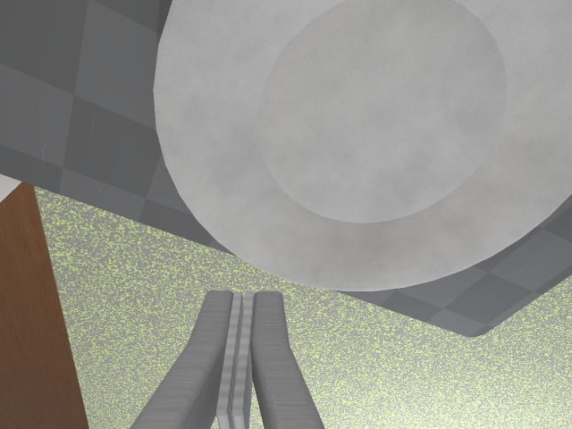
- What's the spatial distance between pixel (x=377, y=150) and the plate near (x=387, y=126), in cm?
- Around 1.6cm.
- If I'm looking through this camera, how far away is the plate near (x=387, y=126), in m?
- Around 0.214m.
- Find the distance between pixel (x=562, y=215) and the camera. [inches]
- Around 10.2in.
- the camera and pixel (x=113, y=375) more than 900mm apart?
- No.
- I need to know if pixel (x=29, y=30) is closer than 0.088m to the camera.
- No.
